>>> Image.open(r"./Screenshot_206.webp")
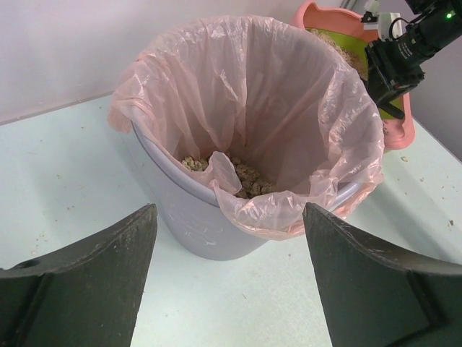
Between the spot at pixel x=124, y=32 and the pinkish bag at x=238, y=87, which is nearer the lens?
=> I'd say the pinkish bag at x=238, y=87.
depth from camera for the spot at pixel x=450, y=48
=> Depth: 64.9 cm.
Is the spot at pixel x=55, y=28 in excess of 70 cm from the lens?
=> no
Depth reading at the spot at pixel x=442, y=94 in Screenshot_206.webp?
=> About 69.9 cm from the camera.
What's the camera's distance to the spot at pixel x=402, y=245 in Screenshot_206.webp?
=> Depth: 53.0 cm.
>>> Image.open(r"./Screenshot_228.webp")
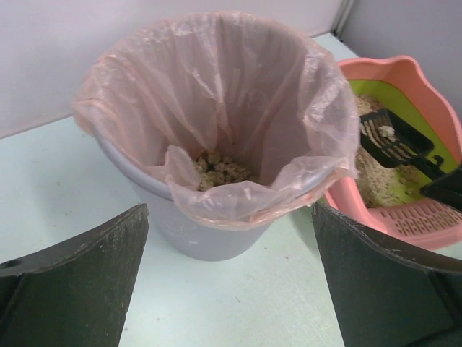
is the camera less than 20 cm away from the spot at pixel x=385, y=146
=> no
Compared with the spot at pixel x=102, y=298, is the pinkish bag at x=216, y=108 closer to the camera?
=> no
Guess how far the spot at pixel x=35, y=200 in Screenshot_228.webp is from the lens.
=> About 46.8 cm.
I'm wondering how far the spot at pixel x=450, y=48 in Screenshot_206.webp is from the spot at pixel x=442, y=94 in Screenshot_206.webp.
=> roughly 10.7 cm
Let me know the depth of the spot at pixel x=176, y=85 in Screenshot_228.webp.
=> Roughly 35.0 cm.
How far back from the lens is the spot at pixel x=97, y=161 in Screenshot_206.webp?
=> I'd estimate 49.3 cm.
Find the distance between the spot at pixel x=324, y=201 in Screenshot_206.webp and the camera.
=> About 21.3 cm.
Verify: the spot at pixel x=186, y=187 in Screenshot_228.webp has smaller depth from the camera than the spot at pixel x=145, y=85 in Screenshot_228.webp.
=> yes
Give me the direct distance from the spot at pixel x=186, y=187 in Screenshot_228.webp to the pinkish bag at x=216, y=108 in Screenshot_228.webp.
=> My estimate is 20.1 cm.
